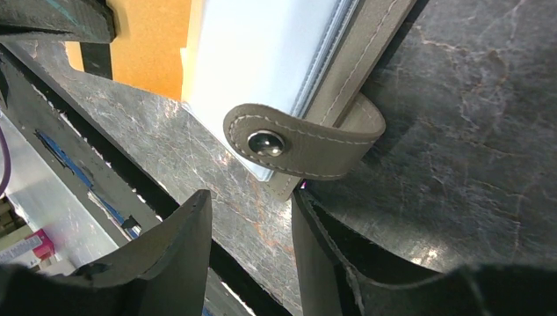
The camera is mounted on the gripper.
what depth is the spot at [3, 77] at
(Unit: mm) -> 364
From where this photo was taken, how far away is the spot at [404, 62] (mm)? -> 100
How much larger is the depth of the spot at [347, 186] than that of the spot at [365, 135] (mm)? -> 29
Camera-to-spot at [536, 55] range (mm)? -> 82
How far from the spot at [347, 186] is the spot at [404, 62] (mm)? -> 49
